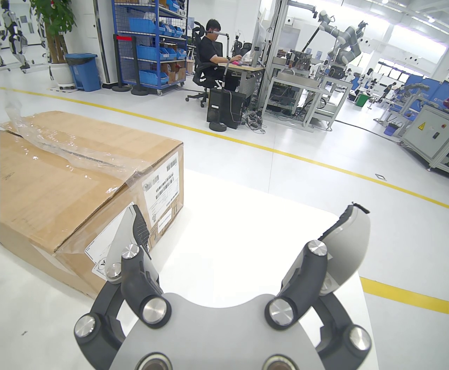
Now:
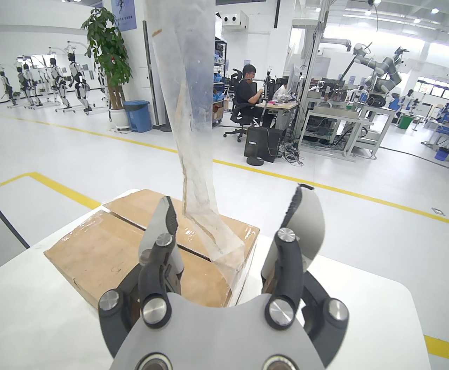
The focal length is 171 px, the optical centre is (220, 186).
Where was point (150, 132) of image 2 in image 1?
[99, 92]
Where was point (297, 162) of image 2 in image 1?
[259, 130]
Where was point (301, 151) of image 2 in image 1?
[264, 120]
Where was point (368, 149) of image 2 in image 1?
[325, 121]
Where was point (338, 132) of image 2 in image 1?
[300, 104]
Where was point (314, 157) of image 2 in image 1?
[276, 126]
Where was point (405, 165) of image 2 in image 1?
[357, 138]
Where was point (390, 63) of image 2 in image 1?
[352, 33]
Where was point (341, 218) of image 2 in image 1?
[294, 179]
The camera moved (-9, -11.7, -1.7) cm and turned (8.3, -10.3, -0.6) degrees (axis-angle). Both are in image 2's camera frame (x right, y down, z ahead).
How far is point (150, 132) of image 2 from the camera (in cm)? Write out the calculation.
Match in image 1: (99, 92)
Lens distortion: too large to triangulate
Estimated depth ~ 322.8 cm
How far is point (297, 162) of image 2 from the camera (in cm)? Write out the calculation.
Match in image 1: (259, 130)
Lens distortion: small
Without the rotation = (259, 130) rotated by (-8.3, 10.3, 0.6) degrees = (291, 155)
Parallax in y = 155 - 162 = -7 px, too small to triangulate
Estimated depth ~ 246.3 cm
